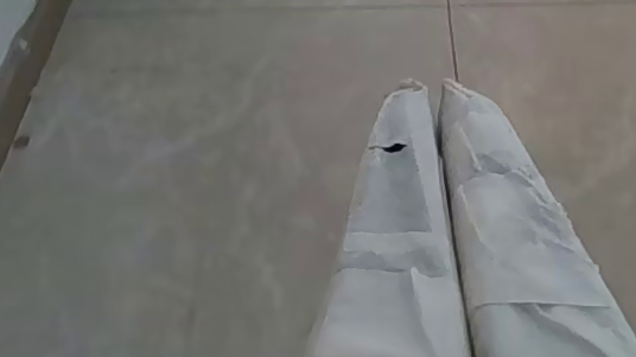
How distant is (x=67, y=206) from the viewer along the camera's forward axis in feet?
3.167

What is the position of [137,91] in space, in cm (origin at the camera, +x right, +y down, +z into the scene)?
(-25.3, -12.2, 109.4)

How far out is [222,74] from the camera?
110.6 centimetres

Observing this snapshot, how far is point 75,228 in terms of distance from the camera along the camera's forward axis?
37.10 inches

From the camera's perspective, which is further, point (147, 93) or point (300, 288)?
point (147, 93)

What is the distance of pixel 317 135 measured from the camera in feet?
3.337

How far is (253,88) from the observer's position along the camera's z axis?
3.553 ft

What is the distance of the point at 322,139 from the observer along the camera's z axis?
101.4cm

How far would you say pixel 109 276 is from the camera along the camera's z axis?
0.893 meters

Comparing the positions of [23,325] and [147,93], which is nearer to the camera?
[23,325]

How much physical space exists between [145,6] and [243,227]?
47.7cm

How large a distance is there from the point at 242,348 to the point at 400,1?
62.1 cm

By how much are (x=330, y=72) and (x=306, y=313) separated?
0.407 meters

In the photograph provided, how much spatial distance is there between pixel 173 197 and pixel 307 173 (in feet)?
0.549

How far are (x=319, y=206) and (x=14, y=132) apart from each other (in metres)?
0.430

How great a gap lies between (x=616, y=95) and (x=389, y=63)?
317 mm

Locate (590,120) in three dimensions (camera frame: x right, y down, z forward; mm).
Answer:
(362, -78, 1004)

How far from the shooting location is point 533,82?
1.055 metres

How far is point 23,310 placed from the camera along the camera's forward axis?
2.864 feet

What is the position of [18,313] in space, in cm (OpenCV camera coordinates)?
(-32.7, 14.7, 87.1)
